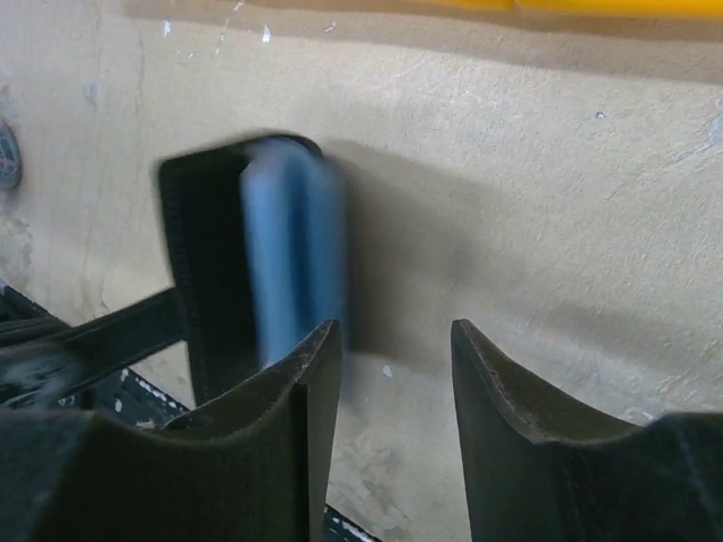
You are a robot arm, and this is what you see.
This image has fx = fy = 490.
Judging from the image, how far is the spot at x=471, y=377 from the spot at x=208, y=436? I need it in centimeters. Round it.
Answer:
~6 cm
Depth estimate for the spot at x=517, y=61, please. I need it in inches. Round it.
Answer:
7 in, roughly.
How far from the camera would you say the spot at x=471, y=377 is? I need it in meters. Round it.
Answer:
Depth: 0.10 m.
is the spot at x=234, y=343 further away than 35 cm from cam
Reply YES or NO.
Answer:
NO
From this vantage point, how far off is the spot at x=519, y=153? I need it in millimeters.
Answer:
It's about 174 mm away.
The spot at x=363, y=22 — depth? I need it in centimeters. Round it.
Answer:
Roughly 20 cm.
